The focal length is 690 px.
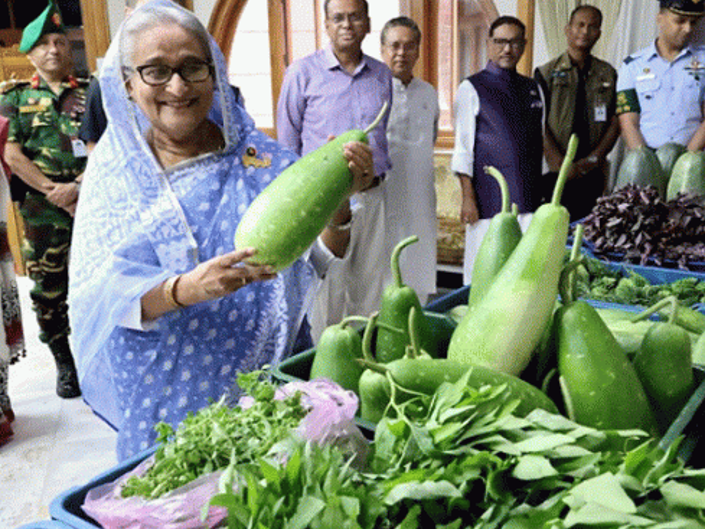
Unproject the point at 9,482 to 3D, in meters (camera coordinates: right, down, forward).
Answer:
(-1.39, 0.88, 2.85)

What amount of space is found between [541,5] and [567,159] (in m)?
4.75

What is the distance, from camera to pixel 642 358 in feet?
3.42

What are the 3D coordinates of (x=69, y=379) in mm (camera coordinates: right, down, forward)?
(-1481, 605, 3661)

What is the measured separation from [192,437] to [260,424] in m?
0.08

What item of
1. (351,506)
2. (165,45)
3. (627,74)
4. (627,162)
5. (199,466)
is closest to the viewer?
(351,506)

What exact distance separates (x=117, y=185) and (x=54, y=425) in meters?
2.25

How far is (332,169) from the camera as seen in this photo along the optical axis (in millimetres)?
1371

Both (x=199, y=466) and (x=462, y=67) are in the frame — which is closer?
(x=199, y=466)

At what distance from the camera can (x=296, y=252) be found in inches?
53.6

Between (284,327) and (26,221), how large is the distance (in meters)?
2.22

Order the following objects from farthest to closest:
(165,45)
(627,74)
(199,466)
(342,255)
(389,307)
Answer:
(627,74) > (342,255) > (165,45) > (389,307) > (199,466)

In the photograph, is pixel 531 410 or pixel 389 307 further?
pixel 389 307

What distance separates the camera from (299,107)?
3.85 m

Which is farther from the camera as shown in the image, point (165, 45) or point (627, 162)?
point (627, 162)

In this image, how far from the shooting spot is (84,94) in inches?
131

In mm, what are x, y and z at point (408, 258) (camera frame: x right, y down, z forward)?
(383, -40, 4664)

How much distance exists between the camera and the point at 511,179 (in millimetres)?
4005

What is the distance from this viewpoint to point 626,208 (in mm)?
2073

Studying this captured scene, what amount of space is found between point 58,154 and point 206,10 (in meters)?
3.97

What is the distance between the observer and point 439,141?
6.05m

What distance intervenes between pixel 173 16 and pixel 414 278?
3.42 meters

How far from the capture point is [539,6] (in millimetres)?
5252
